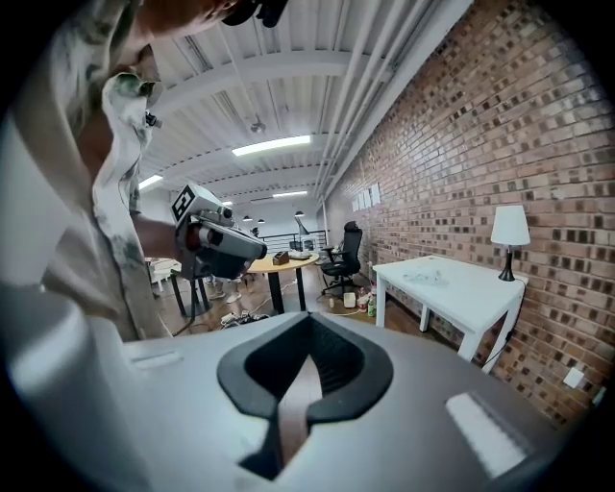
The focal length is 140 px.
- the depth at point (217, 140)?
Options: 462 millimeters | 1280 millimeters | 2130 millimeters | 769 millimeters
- 2130 millimeters
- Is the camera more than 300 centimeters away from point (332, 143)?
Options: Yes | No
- No
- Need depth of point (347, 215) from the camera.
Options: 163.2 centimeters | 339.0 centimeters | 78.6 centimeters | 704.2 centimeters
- 339.0 centimeters
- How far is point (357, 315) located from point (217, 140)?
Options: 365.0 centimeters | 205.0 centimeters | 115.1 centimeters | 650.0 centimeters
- 365.0 centimeters
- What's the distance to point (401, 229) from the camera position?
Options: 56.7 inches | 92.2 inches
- 56.7 inches
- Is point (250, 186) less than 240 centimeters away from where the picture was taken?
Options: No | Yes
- No
